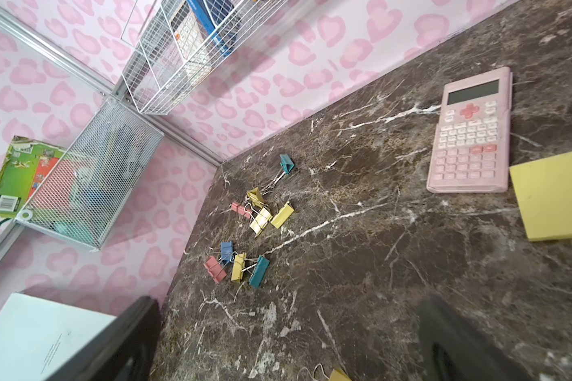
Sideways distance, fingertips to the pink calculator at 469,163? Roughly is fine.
right 22 cm

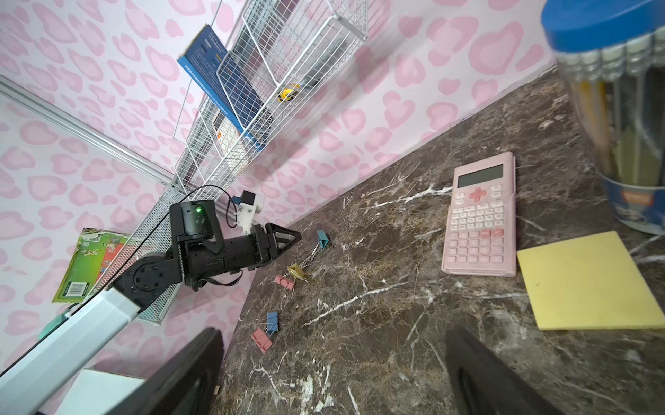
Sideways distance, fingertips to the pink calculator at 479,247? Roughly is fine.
right 18 cm

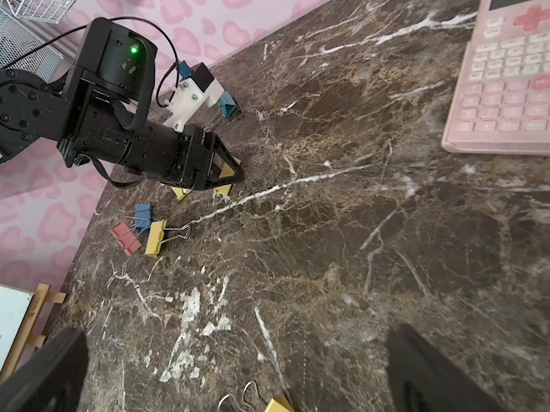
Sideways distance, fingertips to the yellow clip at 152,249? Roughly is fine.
left 12 cm

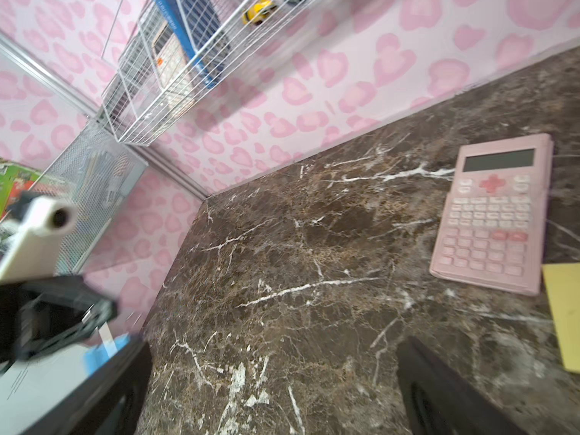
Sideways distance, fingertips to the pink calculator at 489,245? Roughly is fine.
right 21 cm

